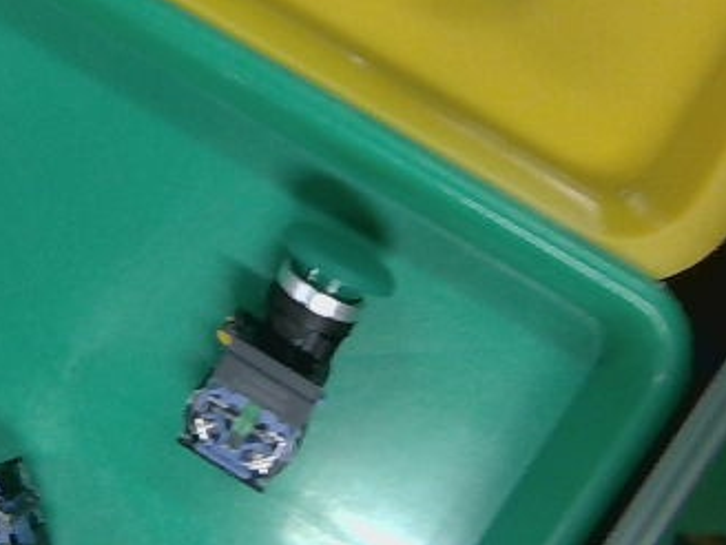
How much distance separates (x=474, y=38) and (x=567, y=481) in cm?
14.4

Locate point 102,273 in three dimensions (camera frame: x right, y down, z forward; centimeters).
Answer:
(-8.9, 0.1, 34.6)

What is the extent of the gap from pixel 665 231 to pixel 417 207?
74mm

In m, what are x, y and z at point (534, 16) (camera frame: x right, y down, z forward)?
(0.055, -0.083, 0.334)

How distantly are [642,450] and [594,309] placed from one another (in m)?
0.04

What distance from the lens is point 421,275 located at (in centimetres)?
34.3

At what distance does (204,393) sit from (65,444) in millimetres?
70

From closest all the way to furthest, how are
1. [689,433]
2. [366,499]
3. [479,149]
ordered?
[689,433] < [479,149] < [366,499]

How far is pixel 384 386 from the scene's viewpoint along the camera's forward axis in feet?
1.15

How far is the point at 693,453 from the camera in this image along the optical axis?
0.29 m

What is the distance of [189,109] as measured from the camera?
1.101 feet

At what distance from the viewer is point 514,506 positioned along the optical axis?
35.2 centimetres

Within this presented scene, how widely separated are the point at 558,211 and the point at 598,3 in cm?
7.1

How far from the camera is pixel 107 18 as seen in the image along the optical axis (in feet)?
1.04

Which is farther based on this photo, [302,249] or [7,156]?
[7,156]

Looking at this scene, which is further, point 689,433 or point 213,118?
point 213,118

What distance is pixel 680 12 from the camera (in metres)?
0.33

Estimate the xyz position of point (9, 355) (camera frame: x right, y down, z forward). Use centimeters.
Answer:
(-12.3, 2.9, 35.2)

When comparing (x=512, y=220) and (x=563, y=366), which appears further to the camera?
(x=563, y=366)

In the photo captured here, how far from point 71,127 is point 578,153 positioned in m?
0.17

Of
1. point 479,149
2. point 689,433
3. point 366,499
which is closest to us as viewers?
point 689,433

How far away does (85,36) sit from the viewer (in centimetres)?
33.3

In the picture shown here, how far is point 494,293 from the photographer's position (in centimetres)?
34.2
